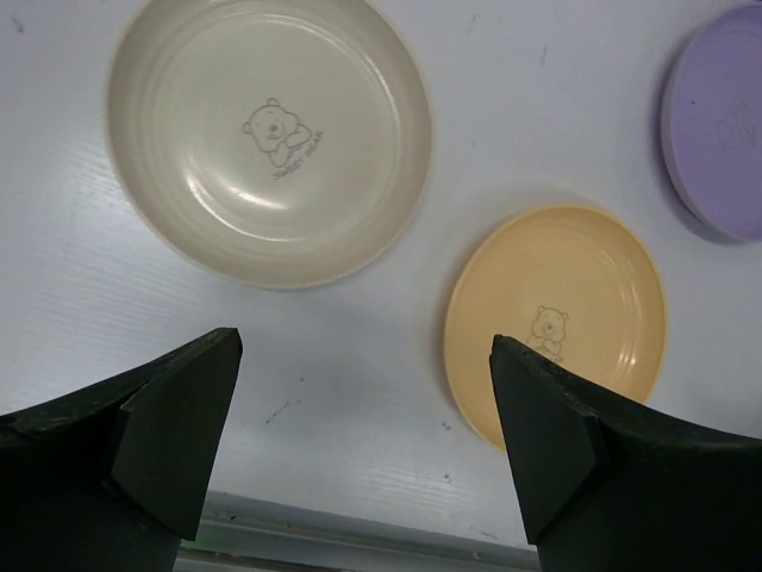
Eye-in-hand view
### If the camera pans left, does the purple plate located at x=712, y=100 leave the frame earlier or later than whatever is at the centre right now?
earlier

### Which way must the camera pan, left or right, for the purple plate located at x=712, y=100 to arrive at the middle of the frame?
right

